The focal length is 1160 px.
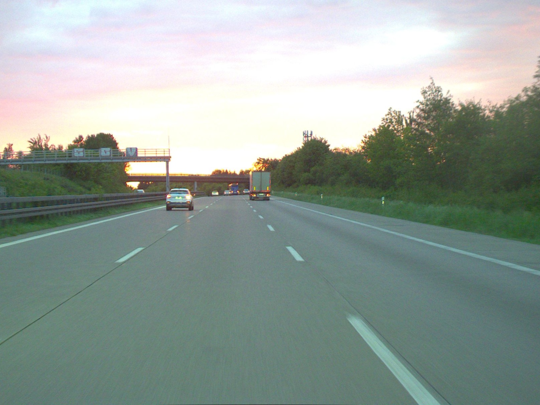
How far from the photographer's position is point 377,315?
14048 mm

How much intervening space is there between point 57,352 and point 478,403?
424 centimetres

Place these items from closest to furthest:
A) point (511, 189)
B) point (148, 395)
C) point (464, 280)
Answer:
point (148, 395), point (464, 280), point (511, 189)

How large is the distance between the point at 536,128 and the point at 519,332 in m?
54.9

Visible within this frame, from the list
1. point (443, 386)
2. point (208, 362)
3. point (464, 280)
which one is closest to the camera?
point (443, 386)

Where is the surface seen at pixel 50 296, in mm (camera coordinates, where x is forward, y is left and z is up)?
(16112, 3061, -1301)

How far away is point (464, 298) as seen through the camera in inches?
637

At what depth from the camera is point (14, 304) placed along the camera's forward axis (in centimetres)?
1497

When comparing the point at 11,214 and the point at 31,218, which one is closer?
the point at 11,214

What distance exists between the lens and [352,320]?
13412 mm

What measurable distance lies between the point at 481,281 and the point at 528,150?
3988 centimetres

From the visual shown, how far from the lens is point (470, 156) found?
8022cm

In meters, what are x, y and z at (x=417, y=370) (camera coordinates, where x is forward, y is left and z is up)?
(9.77, -1.25, -1.41)

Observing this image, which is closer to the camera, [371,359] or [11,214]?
[371,359]

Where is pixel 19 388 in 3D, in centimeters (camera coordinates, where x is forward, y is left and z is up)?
(871, 190, -139)

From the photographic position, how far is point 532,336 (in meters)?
12.1

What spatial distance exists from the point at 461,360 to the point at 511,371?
0.71m

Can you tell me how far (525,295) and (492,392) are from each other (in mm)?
8035

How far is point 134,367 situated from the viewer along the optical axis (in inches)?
386

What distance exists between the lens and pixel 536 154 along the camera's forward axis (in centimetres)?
5791

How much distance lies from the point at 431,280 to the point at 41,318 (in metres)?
7.82

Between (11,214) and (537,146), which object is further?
(537,146)

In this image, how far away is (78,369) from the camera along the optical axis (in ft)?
31.9
